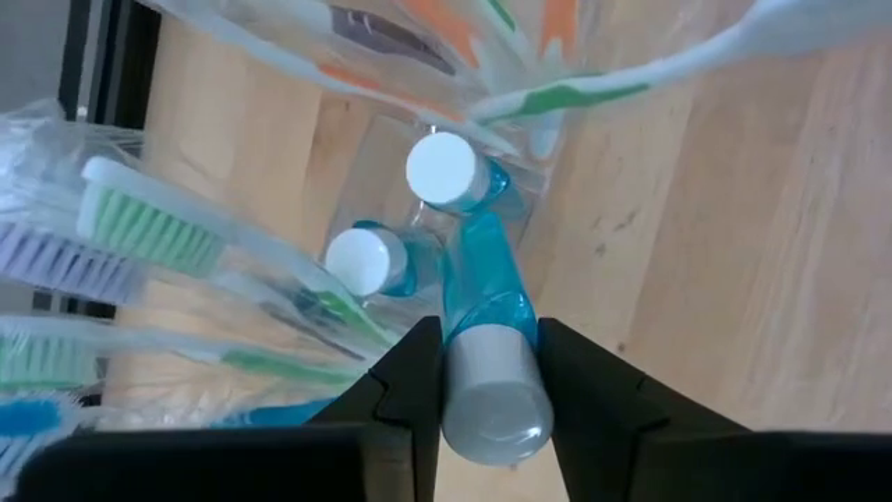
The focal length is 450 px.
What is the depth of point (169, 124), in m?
0.268
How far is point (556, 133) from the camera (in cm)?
22.3
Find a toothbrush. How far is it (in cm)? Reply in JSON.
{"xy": [788, 27], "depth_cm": 20.0}
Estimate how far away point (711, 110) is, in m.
0.209
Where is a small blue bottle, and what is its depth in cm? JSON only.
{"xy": [496, 416], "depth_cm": 8.2}
